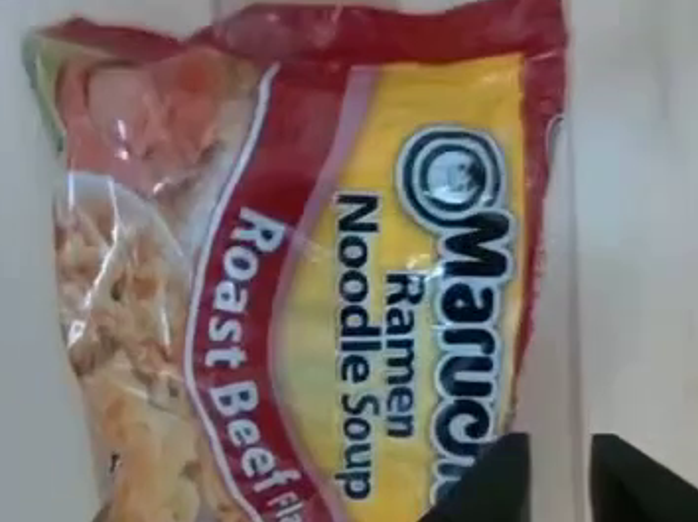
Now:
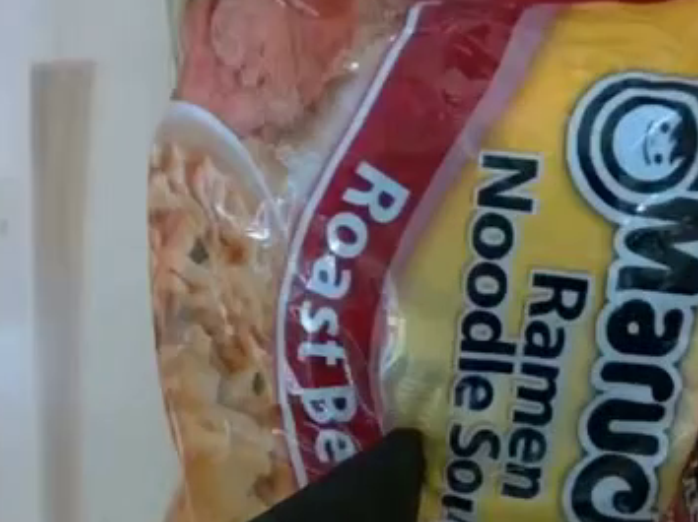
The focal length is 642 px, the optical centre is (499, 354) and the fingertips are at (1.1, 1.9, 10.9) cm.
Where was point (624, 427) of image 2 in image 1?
[466, 377]
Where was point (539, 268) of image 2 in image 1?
[389, 270]
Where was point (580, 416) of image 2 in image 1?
[434, 372]
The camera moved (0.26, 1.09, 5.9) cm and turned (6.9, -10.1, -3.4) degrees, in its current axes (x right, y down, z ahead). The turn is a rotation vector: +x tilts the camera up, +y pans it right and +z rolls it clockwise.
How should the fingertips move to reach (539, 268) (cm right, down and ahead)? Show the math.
Match in image 1: (389, 270)
Lens distortion: small
Corrected for the turn = (389, 270) rotated by (-6.9, 10.1, 3.4) degrees = (507, 346)
Parallax in y = 346 - 268 = 78 px
Pixels from centre = 346 - 354 = -8 px
Depth = (focal length * move down - pixels from centre * move ahead) / parallax = (642 * 1.09 - (-8) * 5.9) / 78 = (699.78 - (-47.2)) / 78 = 746.98 / 78 = 9.6 cm
Right of the camera = (x - centre x) * depth / focal length = (539 - 499) * 9.6 / 642 = 0.6 cm
Down from the camera = (y - centre y) * depth / focal length = (268 - 354) * 9.6 / 642 = -1.3 cm
Offset = (right, down, depth) - fingertips = (0.6, -1.3, 9.6) - (1.1, 1.9, 10.9) = (-0.5, -3.2, -1.3) cm
Between the fingers? no
